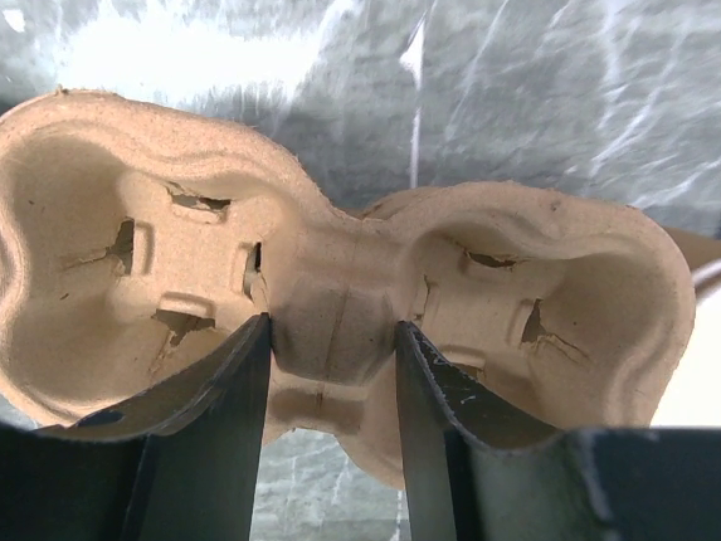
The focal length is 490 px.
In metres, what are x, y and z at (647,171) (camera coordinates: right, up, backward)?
(0.145, 0.050, -0.248)

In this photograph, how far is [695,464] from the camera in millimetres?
32

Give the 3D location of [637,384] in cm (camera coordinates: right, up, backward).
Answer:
(8.7, -3.6, -15.4)

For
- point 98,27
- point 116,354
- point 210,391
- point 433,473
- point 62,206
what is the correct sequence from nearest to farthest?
point 433,473 → point 210,391 → point 62,206 → point 116,354 → point 98,27

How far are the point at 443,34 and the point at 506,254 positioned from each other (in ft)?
0.404

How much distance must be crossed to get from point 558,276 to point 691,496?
0.149m

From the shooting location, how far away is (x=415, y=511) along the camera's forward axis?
0.086 metres

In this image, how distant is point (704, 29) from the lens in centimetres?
22.6

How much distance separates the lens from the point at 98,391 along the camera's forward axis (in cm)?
15.7

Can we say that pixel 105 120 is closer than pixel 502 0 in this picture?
Yes

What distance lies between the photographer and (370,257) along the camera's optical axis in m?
0.139

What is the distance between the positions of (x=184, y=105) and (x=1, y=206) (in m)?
0.117

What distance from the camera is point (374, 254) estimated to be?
139mm

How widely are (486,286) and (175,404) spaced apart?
0.416 ft

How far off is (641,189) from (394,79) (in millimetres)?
138

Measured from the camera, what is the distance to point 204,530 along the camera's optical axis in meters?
0.076

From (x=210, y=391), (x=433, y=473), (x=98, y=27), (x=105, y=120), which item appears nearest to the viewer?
(x=433, y=473)

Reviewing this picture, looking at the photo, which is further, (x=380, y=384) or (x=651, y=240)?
(x=380, y=384)

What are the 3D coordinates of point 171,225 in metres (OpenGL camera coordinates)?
(-0.064, 0.015, -0.166)

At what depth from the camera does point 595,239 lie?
13.8 cm

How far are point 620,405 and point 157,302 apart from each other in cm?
15.9

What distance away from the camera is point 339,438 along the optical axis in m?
0.161

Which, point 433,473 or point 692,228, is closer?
point 433,473
